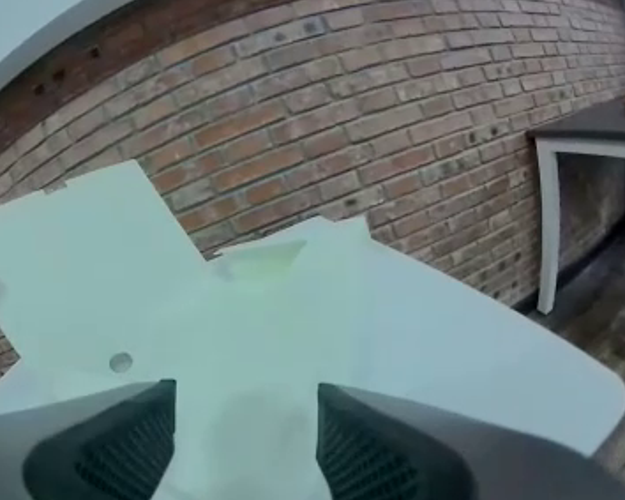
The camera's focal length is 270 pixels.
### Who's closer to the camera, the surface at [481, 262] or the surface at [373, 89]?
the surface at [373, 89]

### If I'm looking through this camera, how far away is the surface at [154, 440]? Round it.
It's roughly 7 centimetres from the lens.

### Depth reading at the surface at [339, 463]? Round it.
Approximately 8 centimetres.

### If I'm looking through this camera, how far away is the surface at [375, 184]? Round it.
Somewhere near 75 centimetres.

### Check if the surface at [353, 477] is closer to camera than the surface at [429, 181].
Yes

